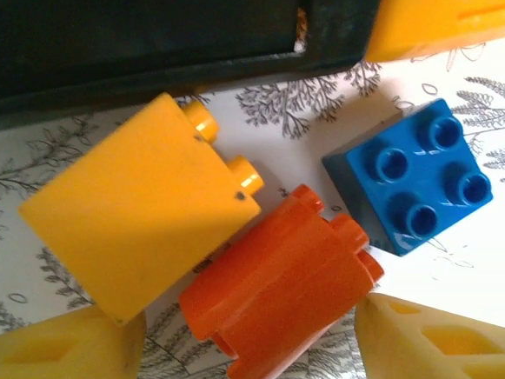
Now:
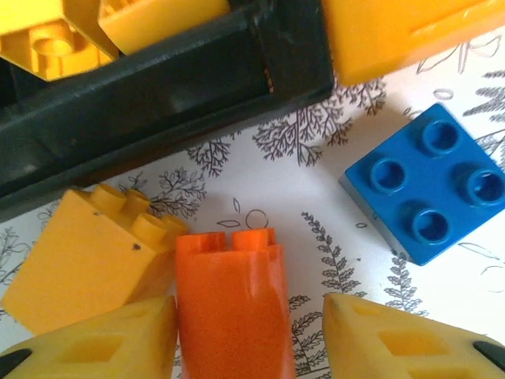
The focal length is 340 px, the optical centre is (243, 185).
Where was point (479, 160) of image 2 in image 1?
[469, 161]
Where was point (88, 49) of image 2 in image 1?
out of view
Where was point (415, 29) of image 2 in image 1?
[462, 16]
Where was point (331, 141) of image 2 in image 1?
[320, 116]
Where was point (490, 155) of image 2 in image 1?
hidden
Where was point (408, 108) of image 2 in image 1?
[397, 96]
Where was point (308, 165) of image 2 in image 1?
[292, 138]
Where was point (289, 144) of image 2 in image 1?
[276, 112]
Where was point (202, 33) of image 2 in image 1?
out of view
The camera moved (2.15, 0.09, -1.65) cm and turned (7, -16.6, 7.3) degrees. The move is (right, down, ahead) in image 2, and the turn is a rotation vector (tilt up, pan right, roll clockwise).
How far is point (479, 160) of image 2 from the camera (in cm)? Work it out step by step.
Match in image 1: (469, 161)
Lens distortion: small
Corrected for the turn = (469, 161) rotated by (-7, 16.6, -7.3) degrees = (644, 158)
Shift in x = 644 - 479 = 165 px
Pixels from centre = 644 - 243 = 401 px
Depth = (focal length * move right - pixels from centre * move ahead) / shift = (340 * 2.15 - 401 * (-1.65)) / 165 = (731 - (-661.65)) / 165 = 1392.65 / 165 = 8.4 cm
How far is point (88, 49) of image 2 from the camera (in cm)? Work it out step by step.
Match in image 1: out of view, so can't triangulate
Estimated depth ≈ 12.6 cm
